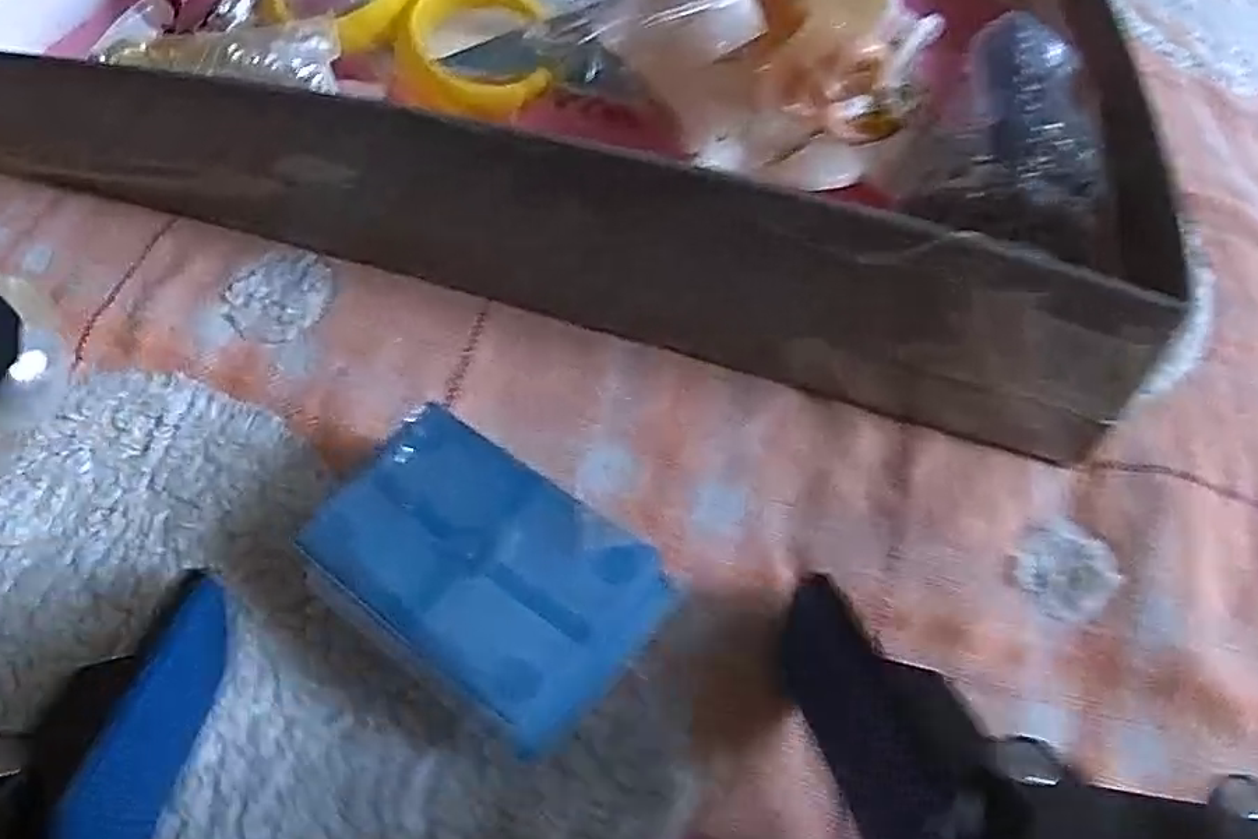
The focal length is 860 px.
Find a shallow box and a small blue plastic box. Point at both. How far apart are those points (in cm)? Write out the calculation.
Shallow box: at (890, 313), depth: about 11.9 cm
Small blue plastic box: at (479, 571), depth: about 10.4 cm
Difference across the image: about 6.9 cm
Depth difference = 11.9 - 10.4 = 1.5 cm
Total distance = sqrt(difference across the image^2 + depth difference^2) = sqrt(6.9^2 + 1.5^2) = 7.1 cm
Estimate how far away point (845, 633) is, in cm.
9.6
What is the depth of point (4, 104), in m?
0.171
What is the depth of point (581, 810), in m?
0.104
